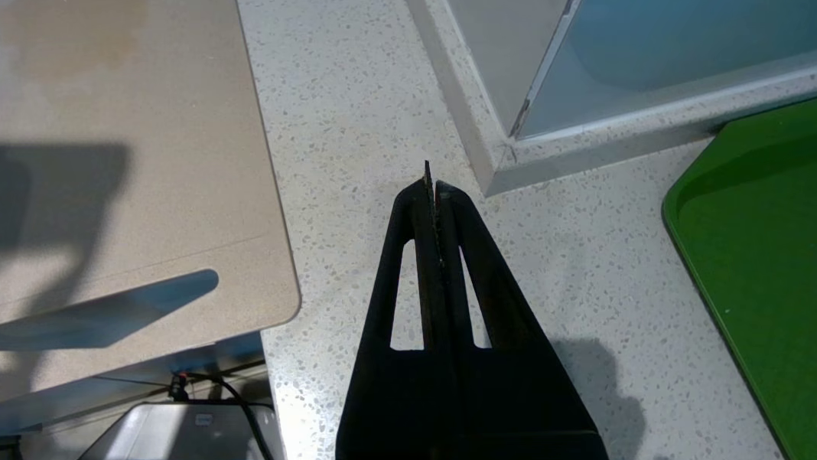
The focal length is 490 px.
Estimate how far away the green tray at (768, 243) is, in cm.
32.9
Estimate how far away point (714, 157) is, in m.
0.338
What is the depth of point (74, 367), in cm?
29.2
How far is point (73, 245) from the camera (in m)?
0.315
